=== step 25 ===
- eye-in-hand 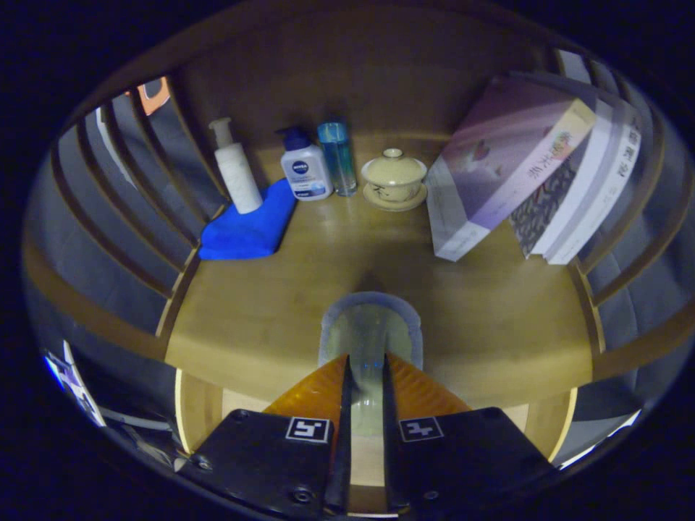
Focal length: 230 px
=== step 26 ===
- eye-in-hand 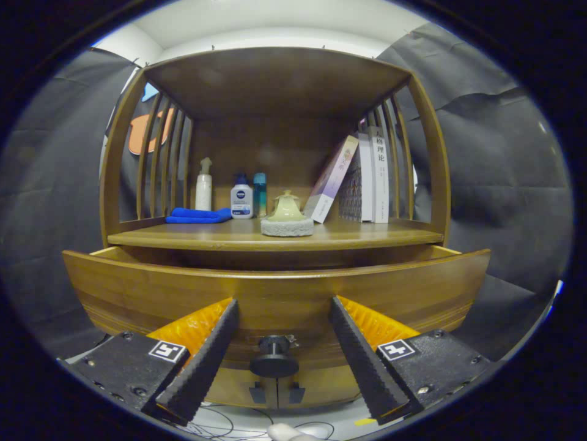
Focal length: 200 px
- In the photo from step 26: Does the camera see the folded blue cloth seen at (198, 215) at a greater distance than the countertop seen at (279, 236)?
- yes
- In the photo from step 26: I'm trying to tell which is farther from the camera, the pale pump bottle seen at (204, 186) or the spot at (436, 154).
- the pale pump bottle seen at (204, 186)
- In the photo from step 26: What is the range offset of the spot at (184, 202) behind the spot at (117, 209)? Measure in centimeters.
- 28.6 cm
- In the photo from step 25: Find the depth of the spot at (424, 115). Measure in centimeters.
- 23.1 cm
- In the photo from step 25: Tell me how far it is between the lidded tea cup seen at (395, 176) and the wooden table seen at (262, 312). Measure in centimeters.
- 23.3 cm
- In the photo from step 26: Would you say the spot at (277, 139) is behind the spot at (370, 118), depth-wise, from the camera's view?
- yes
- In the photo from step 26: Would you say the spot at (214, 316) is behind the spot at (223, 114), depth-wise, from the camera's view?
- no
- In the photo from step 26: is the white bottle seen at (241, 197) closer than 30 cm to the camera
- no
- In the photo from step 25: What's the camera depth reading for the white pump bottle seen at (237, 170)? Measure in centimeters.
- 28.8 cm
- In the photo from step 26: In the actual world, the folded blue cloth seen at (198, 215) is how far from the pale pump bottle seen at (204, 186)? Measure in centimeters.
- 12.9 cm
